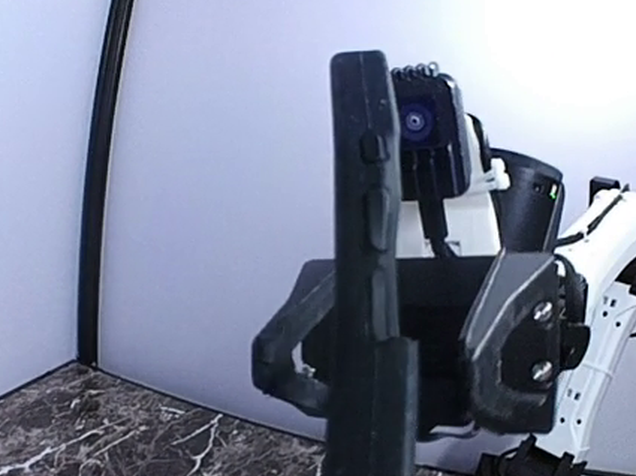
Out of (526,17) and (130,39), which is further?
(130,39)

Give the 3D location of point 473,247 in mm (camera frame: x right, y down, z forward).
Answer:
(79, 5, 253)

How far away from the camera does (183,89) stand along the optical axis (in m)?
0.80

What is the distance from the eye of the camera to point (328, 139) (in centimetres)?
73.9

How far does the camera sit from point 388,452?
0.219ft

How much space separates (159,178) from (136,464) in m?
0.46

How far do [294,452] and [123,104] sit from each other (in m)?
0.64

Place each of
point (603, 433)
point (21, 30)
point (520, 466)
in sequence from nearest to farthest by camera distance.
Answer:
point (520, 466) < point (21, 30) < point (603, 433)

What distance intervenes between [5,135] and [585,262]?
73.0 centimetres

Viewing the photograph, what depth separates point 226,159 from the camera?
2.590 feet

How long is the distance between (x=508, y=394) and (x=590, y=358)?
36.0cm

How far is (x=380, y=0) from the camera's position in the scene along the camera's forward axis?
2.262ft

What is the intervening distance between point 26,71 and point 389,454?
78.3cm

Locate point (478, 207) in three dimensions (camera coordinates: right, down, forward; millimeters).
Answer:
(82, -16, 255)

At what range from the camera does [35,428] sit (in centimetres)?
60.5

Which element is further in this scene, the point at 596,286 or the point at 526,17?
the point at 526,17

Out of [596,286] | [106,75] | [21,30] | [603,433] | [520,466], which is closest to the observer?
[596,286]

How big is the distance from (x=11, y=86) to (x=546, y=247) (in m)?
0.71

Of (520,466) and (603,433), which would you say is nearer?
(520,466)

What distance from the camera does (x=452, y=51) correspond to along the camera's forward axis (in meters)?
0.67

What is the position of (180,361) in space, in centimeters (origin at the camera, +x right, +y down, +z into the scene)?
(-24.0, 21.3, 85.6)

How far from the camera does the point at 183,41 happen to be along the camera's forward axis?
788mm

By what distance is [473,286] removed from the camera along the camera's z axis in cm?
17.2
